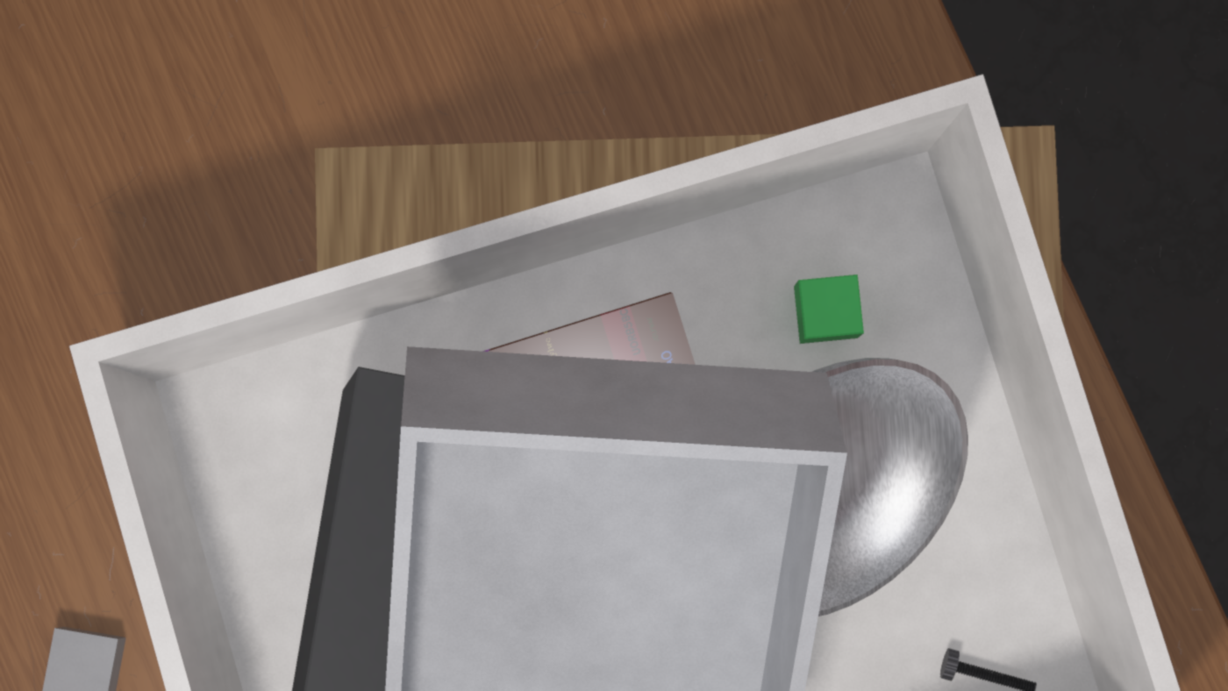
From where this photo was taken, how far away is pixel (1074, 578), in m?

about 1.002 metres

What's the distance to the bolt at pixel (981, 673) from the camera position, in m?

about 1.015 metres

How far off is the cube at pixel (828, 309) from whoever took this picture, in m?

about 1.011 metres

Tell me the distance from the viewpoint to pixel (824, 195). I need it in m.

about 1.043 metres

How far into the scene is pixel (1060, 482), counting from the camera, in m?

about 0.971 metres

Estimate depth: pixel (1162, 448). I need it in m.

about 1.873 metres

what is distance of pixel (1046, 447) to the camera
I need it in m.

about 0.977 metres

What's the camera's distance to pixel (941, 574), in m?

about 1.028 metres

